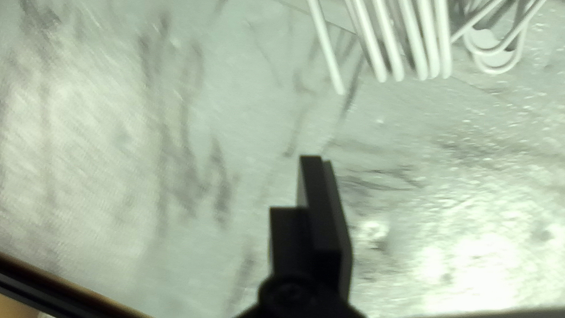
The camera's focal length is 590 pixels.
the surface at (105, 198) depth from viewpoint (cm):
53
true distance the surface at (226, 98) to the surface at (471, 285) (cm):
27
real distance the surface at (514, 10) to the surface at (274, 173) (cm):
23
the surface at (226, 98) depth (cm):
51
